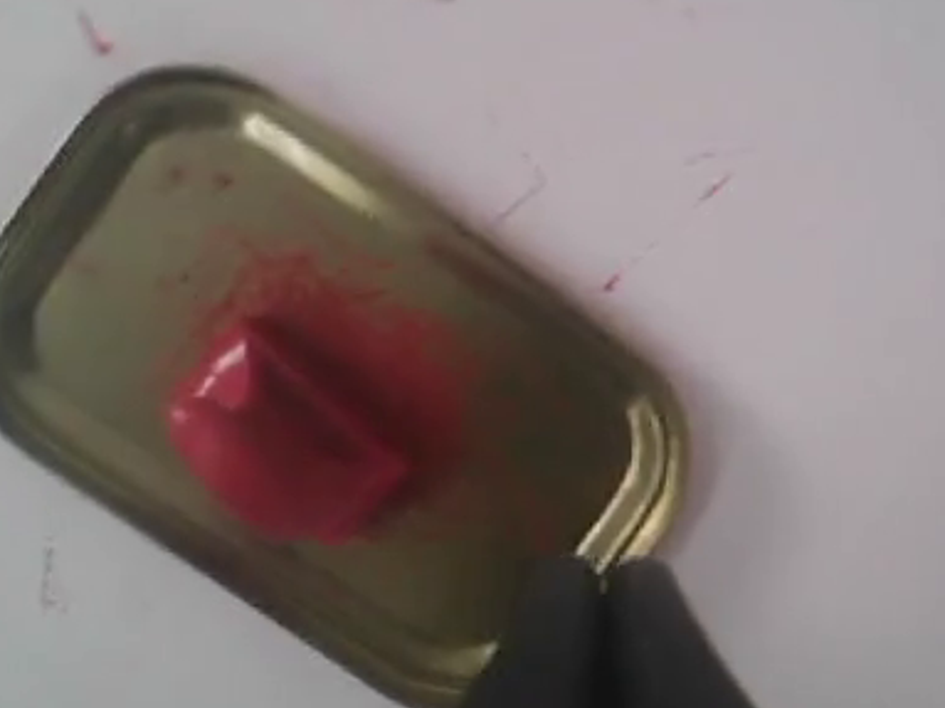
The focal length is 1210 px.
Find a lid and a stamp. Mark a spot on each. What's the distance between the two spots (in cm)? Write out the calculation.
Lid: pixel (109, 265), depth ≈ 24.1 cm
Stamp: pixel (292, 432), depth ≈ 23.0 cm
Offset in the image plane ≈ 5.0 cm
Depth offset = 24.1 - 23.0 = 1.1 cm
Straight-line distance = sqrt(offset in the image plane^2 + depth offset^2) = sqrt(5.0^2 + 1.1^2) = 5.1 cm
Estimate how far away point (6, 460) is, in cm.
24.4
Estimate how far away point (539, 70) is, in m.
0.243
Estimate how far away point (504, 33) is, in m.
0.242
